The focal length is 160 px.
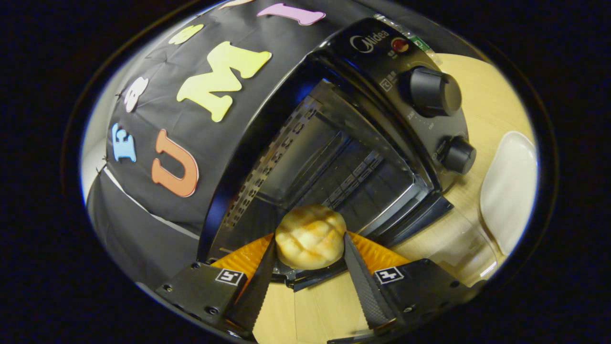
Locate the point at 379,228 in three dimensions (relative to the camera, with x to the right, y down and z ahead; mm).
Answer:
(91, 75, 166)

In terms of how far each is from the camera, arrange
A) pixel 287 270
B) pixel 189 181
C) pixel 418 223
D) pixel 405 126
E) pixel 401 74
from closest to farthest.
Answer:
pixel 401 74, pixel 405 126, pixel 418 223, pixel 287 270, pixel 189 181

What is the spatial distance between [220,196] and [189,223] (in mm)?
856

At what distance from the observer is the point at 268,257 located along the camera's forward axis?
0.097 meters

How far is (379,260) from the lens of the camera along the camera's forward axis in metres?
0.077

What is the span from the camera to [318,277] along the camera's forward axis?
0.191 metres

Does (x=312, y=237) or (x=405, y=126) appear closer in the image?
(x=405, y=126)

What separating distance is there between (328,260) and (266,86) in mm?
560

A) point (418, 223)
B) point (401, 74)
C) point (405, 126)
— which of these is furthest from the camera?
point (418, 223)

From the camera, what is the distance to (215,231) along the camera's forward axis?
0.124 m

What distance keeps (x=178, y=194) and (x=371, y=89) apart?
844mm

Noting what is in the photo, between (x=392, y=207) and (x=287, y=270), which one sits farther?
(x=287, y=270)

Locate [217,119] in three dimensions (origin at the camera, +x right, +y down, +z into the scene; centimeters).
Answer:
(-32.9, -23.5, 45.9)

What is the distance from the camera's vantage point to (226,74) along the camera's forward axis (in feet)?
1.268

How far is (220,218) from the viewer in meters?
0.115

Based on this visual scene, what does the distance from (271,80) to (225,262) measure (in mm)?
561

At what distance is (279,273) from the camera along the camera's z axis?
222 millimetres

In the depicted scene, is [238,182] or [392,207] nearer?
[238,182]

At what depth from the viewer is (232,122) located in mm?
472

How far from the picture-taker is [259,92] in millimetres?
439

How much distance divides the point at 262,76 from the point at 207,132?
1.014ft

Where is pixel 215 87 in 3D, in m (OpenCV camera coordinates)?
(-0.347, -0.375, 0.404)

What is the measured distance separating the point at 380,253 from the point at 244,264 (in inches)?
3.69
